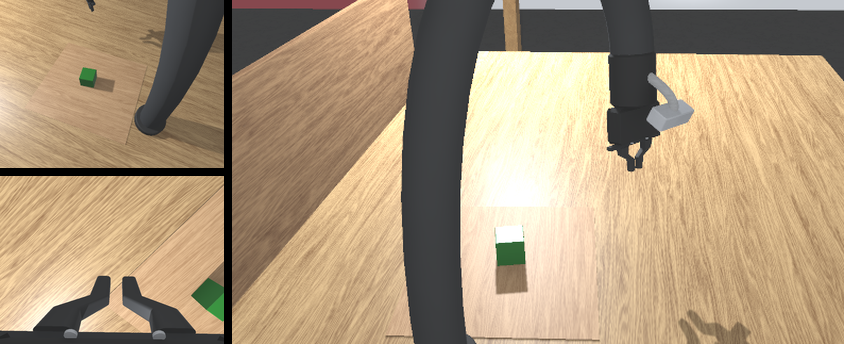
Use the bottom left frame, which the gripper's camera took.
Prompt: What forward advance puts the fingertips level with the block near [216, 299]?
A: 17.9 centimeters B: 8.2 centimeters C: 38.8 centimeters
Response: B

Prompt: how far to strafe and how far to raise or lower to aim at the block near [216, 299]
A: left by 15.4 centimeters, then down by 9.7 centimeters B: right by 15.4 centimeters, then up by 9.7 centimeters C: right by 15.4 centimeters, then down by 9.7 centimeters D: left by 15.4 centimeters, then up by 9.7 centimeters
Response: C

